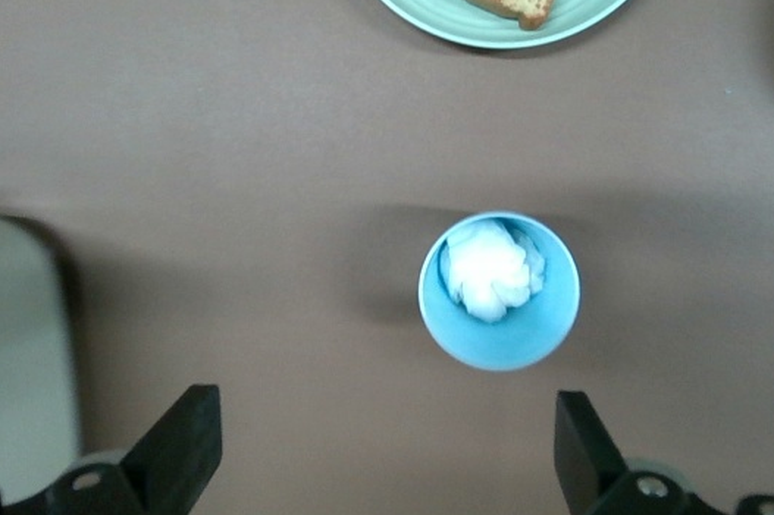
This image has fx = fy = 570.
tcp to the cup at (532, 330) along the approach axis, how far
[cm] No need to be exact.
Around 13 cm to go.
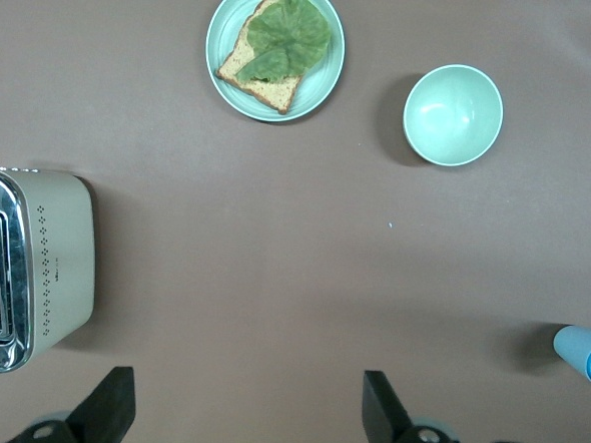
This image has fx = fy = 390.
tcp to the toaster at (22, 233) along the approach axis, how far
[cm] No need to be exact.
Around 29 cm to go.
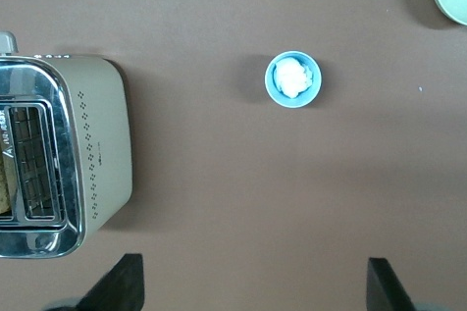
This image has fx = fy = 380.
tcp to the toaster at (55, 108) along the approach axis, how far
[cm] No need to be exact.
Around 28 cm to go.
